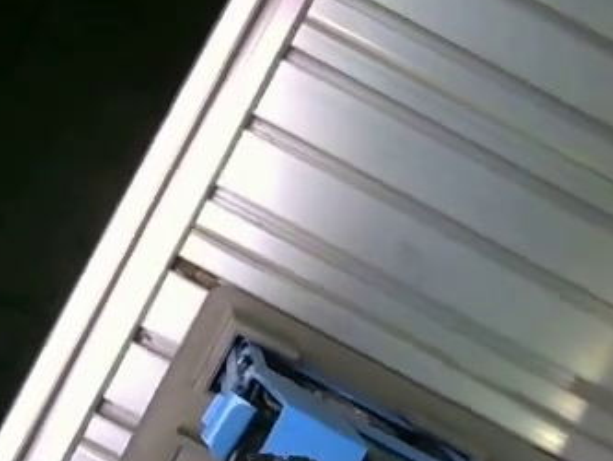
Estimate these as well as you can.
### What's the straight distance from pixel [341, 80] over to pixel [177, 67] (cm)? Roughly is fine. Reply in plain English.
Measured in 3D, the distance from pixel [341, 80] to pixel [177, 67] is 86 cm.

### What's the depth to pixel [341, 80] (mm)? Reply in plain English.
The depth of pixel [341, 80] is 368 mm.

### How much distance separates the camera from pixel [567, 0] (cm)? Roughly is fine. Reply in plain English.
The range from the camera to pixel [567, 0] is 38 cm.

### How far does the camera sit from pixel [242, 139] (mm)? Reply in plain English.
Pixel [242, 139] lies at roughly 361 mm from the camera.

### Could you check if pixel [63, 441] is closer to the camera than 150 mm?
nope

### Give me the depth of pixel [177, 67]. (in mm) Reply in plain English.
In camera coordinates, pixel [177, 67] has a depth of 1179 mm.

